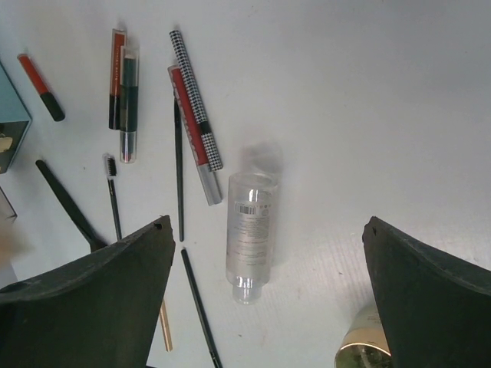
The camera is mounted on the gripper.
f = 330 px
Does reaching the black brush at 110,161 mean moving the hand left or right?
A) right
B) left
B) left
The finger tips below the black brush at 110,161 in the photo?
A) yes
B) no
A) yes
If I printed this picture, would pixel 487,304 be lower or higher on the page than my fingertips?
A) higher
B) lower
B) lower
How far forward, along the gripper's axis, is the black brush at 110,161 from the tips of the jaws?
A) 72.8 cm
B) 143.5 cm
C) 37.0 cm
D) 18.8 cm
D) 18.8 cm
